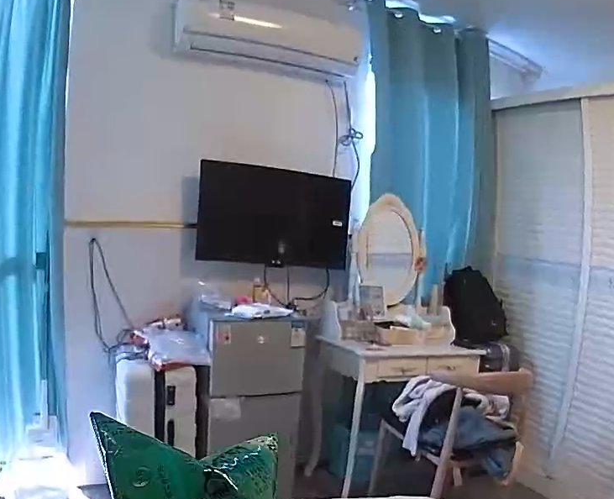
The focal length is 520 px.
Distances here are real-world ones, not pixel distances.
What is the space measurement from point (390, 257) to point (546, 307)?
85.3 centimetres

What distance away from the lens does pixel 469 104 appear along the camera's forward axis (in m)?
2.70

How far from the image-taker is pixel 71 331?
1882mm

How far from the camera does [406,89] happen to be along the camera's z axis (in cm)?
255.7

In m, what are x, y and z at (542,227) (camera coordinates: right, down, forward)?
(1.218, -0.181, 2.497)

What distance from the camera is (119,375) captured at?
171.7 cm

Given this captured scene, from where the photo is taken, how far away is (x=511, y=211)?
2687 millimetres

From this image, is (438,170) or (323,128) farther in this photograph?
(438,170)

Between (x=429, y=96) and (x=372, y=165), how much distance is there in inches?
22.81

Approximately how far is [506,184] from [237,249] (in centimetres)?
156.9

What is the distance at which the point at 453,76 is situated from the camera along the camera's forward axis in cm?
268.6

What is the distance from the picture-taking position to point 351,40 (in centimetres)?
232.2

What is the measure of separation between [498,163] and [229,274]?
1.67 metres

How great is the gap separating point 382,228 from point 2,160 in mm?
1681

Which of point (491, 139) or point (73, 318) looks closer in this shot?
point (73, 318)

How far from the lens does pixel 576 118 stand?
90.01 inches

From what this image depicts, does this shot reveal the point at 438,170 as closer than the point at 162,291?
No

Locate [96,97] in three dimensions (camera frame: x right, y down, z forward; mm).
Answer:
(-803, -660, 1929)

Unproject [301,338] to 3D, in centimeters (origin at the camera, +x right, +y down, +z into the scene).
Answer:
(-1.9, 33.9, 195.8)

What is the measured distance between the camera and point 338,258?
2.36m

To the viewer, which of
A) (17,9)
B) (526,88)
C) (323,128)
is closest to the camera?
(17,9)

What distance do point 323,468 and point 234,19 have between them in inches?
79.92

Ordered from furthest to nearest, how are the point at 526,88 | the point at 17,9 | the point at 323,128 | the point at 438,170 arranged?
the point at 526,88 → the point at 438,170 → the point at 323,128 → the point at 17,9
